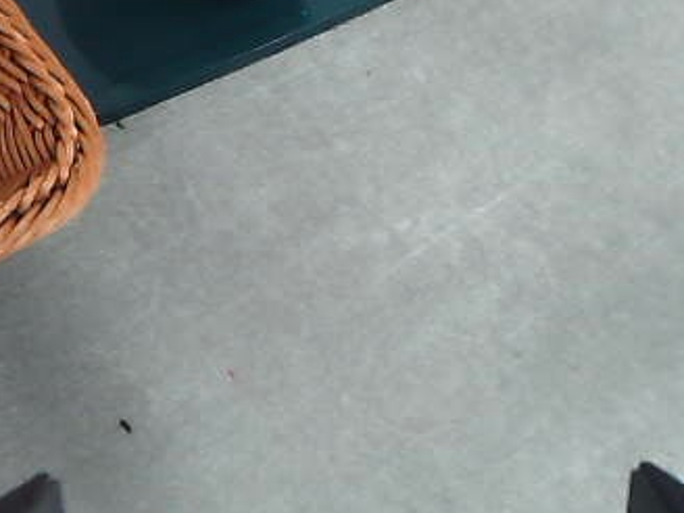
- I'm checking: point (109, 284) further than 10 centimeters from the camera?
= yep
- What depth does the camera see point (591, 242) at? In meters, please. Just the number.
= 0.442
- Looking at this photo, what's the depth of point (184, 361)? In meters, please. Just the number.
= 0.347
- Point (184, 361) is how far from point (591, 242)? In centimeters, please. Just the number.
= 20.3
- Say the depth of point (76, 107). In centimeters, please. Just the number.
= 30.3
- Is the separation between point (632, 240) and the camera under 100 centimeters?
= yep
